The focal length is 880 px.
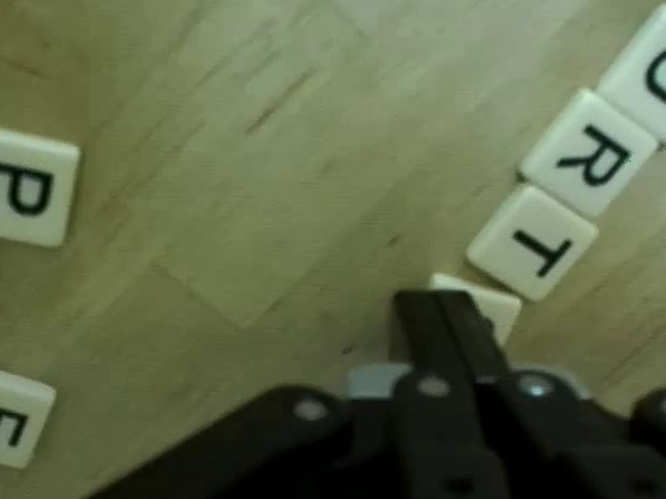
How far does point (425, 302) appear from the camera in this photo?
0.160 m

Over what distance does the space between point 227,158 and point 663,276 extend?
0.091 metres

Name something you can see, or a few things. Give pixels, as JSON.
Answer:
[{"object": "pale tile", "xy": [493, 307]}]

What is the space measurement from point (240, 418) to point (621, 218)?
93 millimetres

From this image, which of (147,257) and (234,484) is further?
(147,257)

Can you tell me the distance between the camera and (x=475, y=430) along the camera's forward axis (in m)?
0.115

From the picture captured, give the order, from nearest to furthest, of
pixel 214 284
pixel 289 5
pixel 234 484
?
pixel 234 484
pixel 289 5
pixel 214 284

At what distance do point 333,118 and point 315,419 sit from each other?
0.196 feet

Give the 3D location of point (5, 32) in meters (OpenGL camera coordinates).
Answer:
(-0.053, 0.035, -0.139)

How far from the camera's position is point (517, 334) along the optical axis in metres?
0.182

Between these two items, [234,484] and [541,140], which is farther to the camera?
[541,140]

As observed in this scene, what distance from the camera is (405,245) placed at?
169 millimetres

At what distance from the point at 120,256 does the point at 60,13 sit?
0.044 meters

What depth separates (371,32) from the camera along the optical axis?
150mm

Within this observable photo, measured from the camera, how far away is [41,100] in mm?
145

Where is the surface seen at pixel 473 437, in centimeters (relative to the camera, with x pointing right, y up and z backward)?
(1.7, -2.4, -11.2)

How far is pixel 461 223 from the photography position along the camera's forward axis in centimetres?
16.9

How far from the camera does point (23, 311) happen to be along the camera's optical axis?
161 mm
